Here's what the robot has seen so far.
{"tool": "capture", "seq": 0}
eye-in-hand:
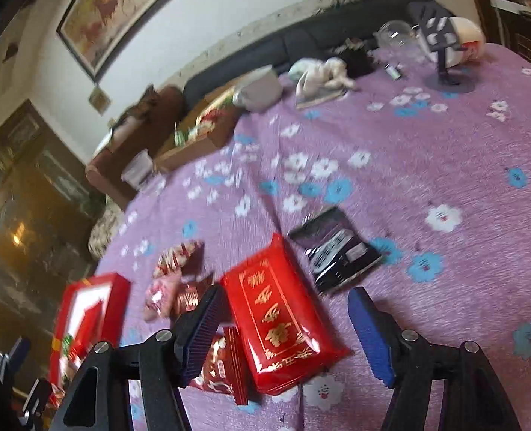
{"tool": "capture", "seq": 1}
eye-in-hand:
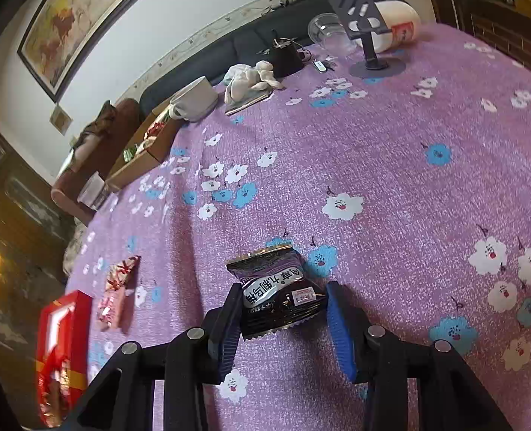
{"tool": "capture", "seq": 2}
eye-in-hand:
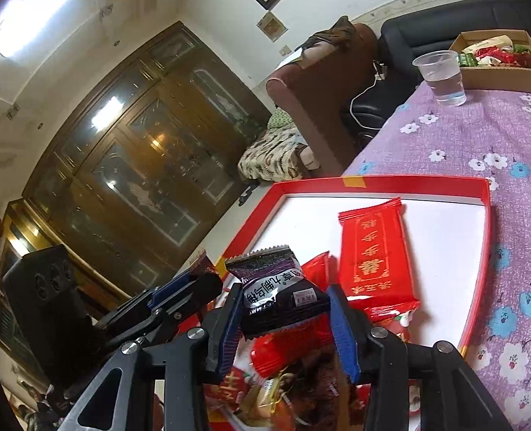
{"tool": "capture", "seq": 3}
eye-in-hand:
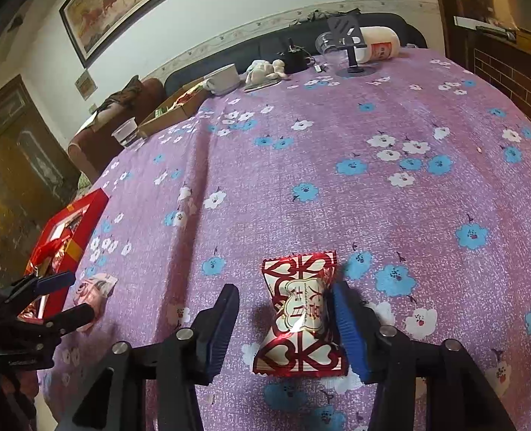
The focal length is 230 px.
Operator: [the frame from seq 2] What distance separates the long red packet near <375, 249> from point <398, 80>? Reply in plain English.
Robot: I'd say 1351 mm.
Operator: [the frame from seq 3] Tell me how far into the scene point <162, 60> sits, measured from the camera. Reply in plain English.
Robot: About 1509 mm from the camera.
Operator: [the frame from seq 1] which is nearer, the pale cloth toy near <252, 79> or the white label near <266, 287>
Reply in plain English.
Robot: The white label is nearer.
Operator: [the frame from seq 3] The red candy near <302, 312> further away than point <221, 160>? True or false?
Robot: False
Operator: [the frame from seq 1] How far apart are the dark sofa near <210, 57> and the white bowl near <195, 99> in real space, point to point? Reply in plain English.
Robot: Approximately 1066 mm.
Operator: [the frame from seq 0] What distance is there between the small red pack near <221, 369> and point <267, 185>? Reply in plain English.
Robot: roughly 173 mm
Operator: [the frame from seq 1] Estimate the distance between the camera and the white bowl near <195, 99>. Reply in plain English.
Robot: The depth is 376 mm.
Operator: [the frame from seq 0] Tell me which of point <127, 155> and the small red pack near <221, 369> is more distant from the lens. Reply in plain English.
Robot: Looks like point <127, 155>.
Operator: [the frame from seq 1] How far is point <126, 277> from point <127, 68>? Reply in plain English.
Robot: approx 1885 mm
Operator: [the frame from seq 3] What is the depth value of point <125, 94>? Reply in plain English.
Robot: 1255 mm, roughly.
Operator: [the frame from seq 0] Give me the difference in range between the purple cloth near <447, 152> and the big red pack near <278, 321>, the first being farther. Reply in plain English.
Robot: 22 mm.
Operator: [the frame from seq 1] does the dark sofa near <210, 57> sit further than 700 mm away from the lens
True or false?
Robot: True
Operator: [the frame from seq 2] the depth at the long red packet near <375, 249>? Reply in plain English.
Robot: It's roughly 155 mm from the lens.
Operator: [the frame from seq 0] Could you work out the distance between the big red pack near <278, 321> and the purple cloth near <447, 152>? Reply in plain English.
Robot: I get 194 mm.
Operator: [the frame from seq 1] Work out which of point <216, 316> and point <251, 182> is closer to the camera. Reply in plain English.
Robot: Point <216, 316> is the nearer one.
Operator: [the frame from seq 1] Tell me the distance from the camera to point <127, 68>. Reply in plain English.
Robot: About 1293 mm.
